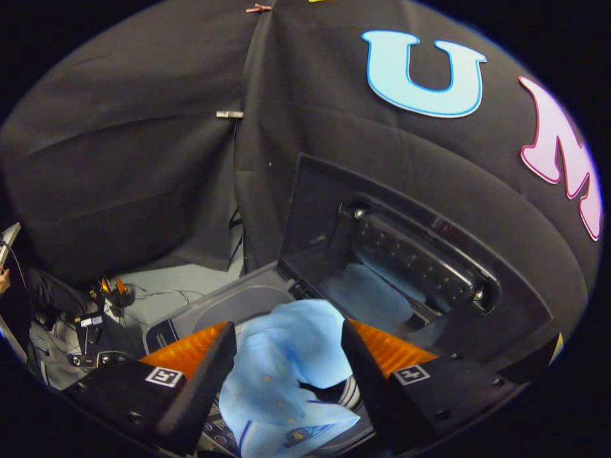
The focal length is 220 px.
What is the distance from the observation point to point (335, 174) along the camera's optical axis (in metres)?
0.248

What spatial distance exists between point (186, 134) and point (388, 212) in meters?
0.760

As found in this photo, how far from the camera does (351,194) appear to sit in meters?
0.243

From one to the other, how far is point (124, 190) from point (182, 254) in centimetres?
59.5

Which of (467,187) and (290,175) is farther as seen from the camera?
(290,175)

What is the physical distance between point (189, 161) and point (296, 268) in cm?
65.6

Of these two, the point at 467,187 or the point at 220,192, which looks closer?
the point at 467,187

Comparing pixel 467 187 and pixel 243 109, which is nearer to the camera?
pixel 467 187

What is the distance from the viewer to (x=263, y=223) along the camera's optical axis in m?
0.943

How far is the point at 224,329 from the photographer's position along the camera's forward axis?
120 mm

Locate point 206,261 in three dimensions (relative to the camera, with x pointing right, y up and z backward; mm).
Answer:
(-562, -207, -1128)

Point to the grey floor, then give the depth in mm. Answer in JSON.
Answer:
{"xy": [173, 284], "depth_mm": 1014}

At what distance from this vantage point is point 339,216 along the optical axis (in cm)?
27.1

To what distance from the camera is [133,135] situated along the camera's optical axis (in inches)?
19.40

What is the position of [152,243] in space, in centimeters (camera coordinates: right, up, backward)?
(-73.5, -7.6, -85.8)

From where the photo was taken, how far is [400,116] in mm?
422

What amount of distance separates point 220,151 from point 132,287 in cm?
102.5

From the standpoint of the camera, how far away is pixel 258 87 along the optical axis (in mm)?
641
